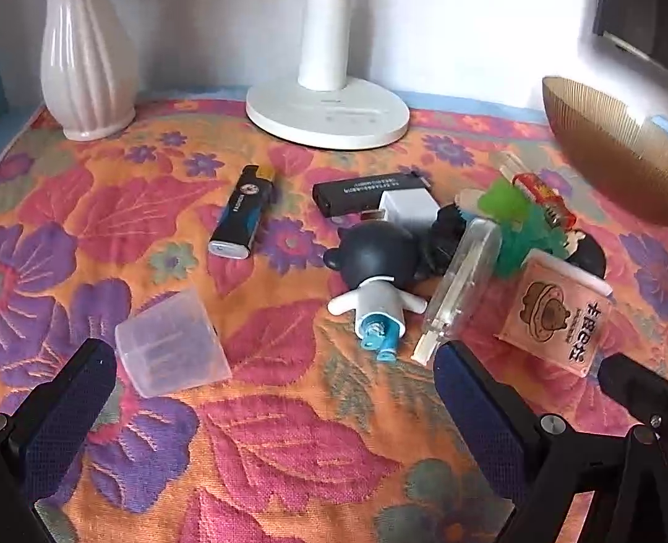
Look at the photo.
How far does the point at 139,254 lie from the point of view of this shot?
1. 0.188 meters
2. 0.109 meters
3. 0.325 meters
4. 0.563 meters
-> 1
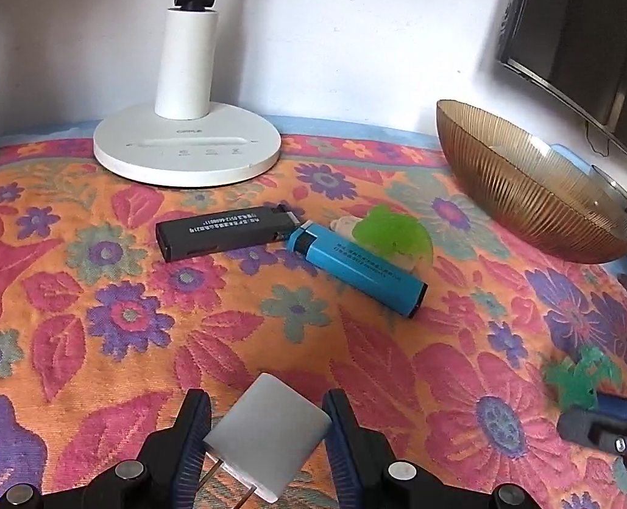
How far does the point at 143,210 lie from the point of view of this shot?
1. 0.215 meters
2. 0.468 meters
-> 1
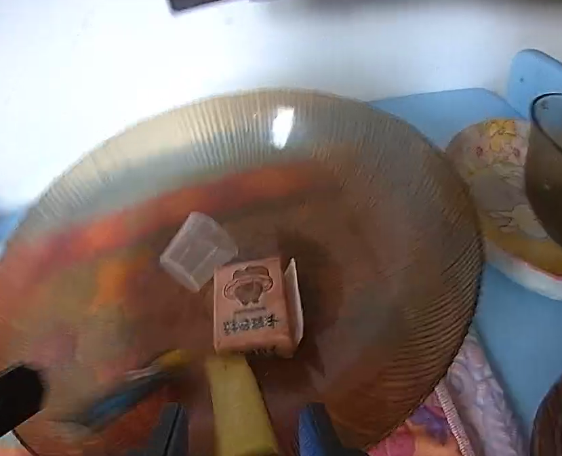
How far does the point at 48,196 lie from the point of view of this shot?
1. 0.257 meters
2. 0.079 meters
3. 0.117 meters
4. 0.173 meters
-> 1
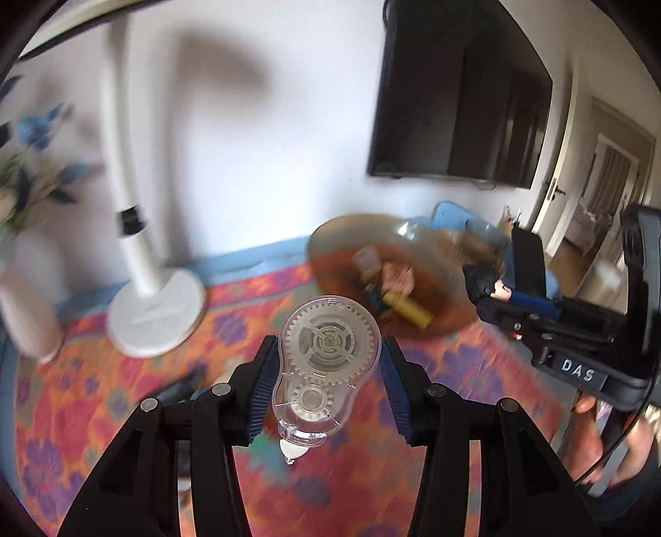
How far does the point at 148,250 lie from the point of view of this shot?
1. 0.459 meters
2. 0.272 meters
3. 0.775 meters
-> 2
